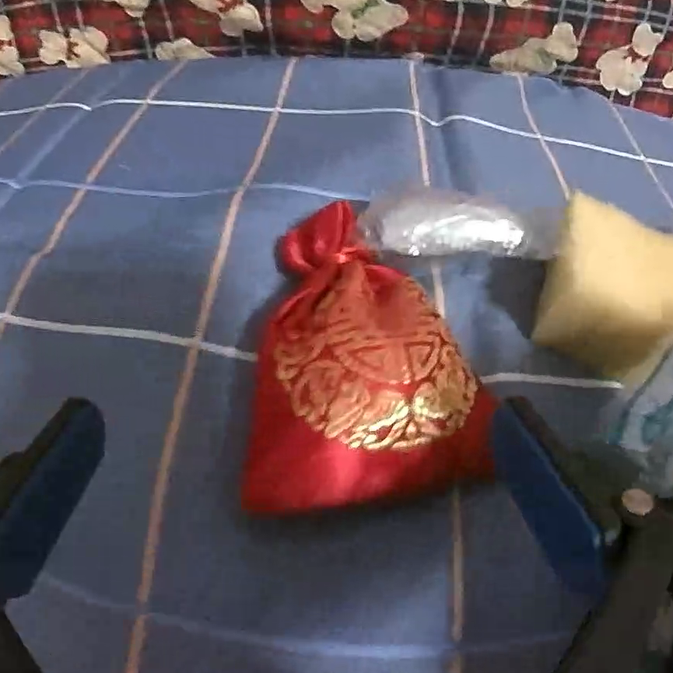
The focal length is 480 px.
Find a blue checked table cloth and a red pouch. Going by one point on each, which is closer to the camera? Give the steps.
Blue checked table cloth: at (82, 239), depth: about 20.5 cm
Red pouch: at (372, 404), depth: about 11.5 cm
Comparison: 11.5 < 20.5
Answer: red pouch
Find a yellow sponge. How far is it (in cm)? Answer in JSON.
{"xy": [618, 295], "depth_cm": 13.5}
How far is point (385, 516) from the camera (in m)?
0.12
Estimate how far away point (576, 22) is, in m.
0.29
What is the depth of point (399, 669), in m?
0.09
